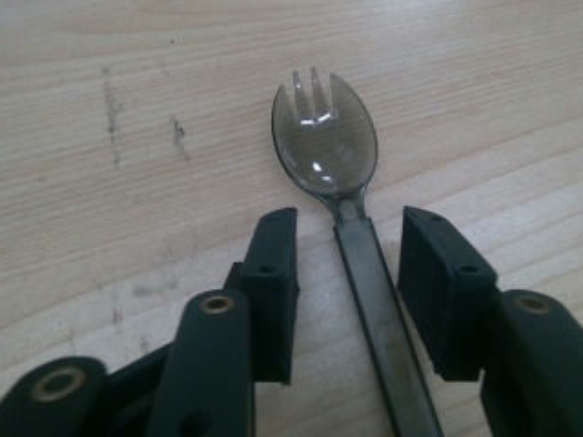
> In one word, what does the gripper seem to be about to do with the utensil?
Grasp
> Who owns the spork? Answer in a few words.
Can't tell from the photo.
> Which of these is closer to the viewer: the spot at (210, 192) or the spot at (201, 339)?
spot at (201, 339)
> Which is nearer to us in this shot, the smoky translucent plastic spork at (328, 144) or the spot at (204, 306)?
spot at (204, 306)
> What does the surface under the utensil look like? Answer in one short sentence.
It is a light wood-grain surface with a few dark scuff marks.
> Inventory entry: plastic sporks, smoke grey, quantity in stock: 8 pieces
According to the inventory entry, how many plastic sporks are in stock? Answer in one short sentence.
The entry lists 8 pieces in stock.
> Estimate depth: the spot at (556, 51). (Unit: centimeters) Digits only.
14.2
